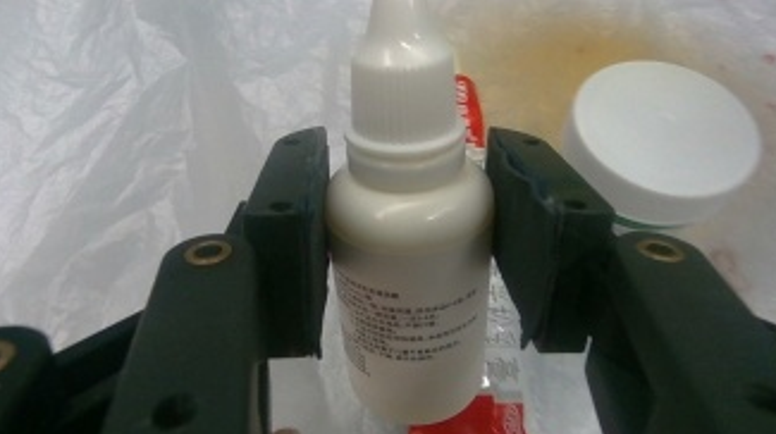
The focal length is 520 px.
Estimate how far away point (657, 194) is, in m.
0.107
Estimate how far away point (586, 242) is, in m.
0.076
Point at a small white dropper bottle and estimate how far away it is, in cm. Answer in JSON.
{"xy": [409, 265], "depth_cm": 9.2}
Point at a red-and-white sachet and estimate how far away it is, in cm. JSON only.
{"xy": [478, 432], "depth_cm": 12.5}
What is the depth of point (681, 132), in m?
0.113
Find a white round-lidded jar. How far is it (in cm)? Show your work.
Position in the image: (664, 141)
Opposite edges: (595, 73), (723, 201)
Size in the image = sqrt((723 - 595)^2 + (201 - 73)^2) = 181 px
Actual size: about 4.0 cm
Distance = focal length * actual size / size in the image = 520 * 4.0 / 181 = 11.5 cm
